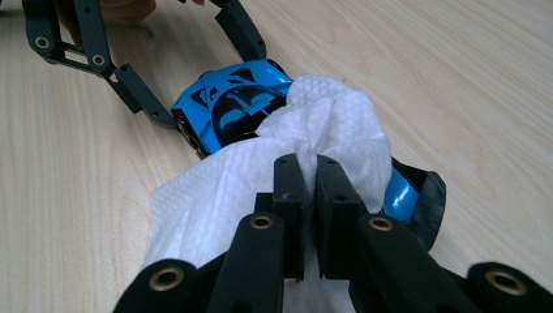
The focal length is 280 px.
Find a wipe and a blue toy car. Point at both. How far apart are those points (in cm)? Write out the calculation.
Wipe: pixel (325, 124), depth ≈ 11.4 cm
Blue toy car: pixel (222, 107), depth ≈ 15.3 cm
Gap in the image plane ≈ 5.1 cm
Depth gap = 15.3 - 11.4 = 3.9 cm
Total distance = √(gap in the image plane² + depth gap²) = √(5.1² + 3.9²) = 6.4 cm
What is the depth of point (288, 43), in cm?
21.5
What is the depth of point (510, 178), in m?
0.14
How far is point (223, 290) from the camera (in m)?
0.05
